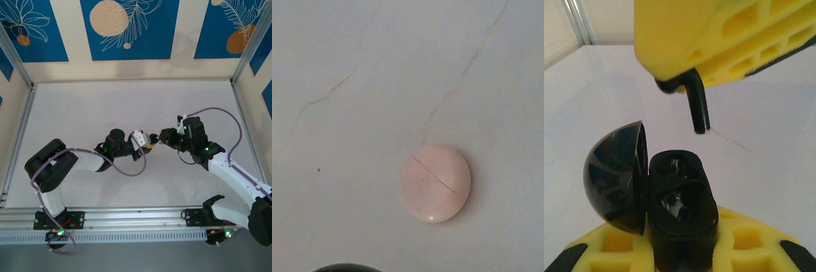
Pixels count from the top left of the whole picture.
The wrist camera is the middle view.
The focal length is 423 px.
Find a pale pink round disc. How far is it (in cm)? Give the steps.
Location: (436, 183)
Edge pixels: (436, 144), (436, 223)
Size in the image = 223 − 144 = 79 px
Actual size ≈ 4.8 cm
Distance from the camera = focal length × actual size / size in the image = 423 × 4.8 / 79 = 25.7 cm
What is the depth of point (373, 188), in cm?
32.1
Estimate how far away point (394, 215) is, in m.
0.303
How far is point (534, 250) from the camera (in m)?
0.226
